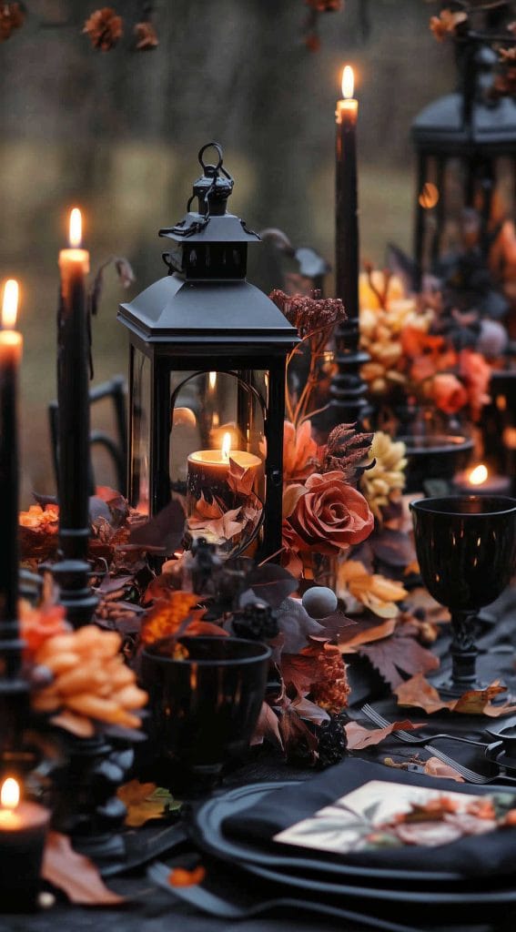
Relative to the camera, the black taper candle @ (75,431) sits at a depth of 1.60 metres.
The range from the camera to the black metal lantern @ (207,380) is 1.81 metres.
Relative to the camera, the black plate @ (268,859) sits at a depth of 1.54 metres.
Measured from the camera, the black candlestick holder @ (92,797) is 1.58 metres away.
Taking depth into account, the spot at pixel (375,785) and the black plate @ (268,859) are 0.14 metres apart.
In the comparison between the small black bowl @ (205,698) and the spot at pixel (458,715), the closer to the camera is the small black bowl @ (205,698).
